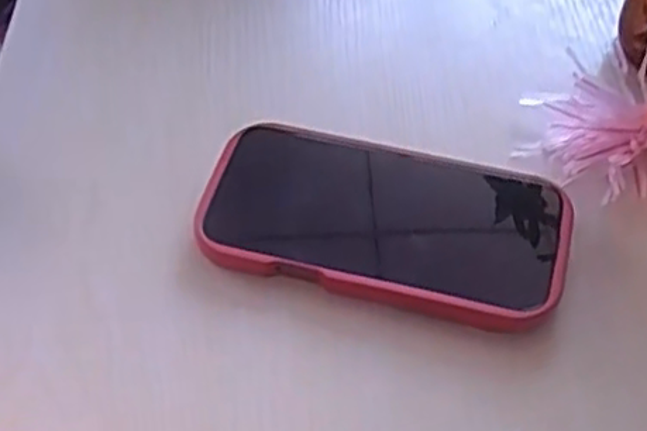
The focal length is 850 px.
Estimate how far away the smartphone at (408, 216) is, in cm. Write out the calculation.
Opposite edges: (205, 184), (567, 266)
Physical size parallel to the image plane ≈ 17.1 cm
Size in pixels = √((567 - 205)² + (266 - 184)²) = 371 px
Depth = focal length · physical size / size in pixels = 850 · 17.1 / 371 = 39.2 cm
